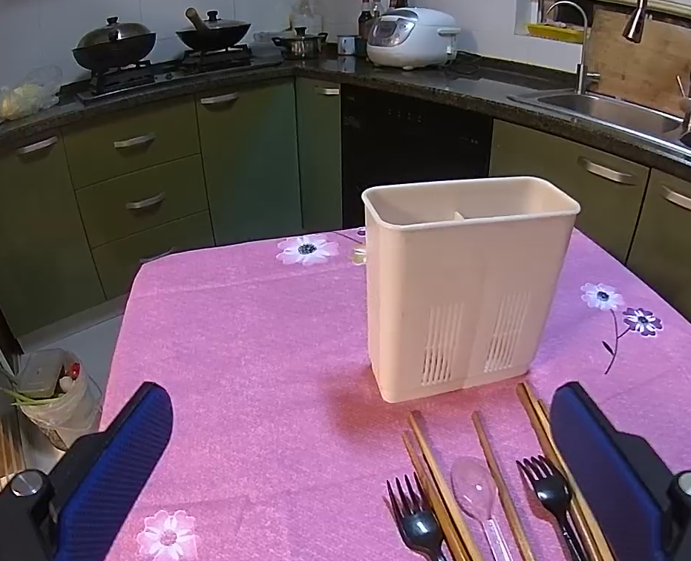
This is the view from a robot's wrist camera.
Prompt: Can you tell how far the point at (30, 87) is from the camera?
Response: 1.23 meters

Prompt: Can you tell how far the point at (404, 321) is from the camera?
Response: 0.30 meters

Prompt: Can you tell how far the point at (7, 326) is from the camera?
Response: 1.32 meters

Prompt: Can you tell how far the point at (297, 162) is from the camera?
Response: 1.81 meters

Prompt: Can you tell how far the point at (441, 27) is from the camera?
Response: 1.35 meters

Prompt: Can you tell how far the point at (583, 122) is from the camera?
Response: 0.84 meters

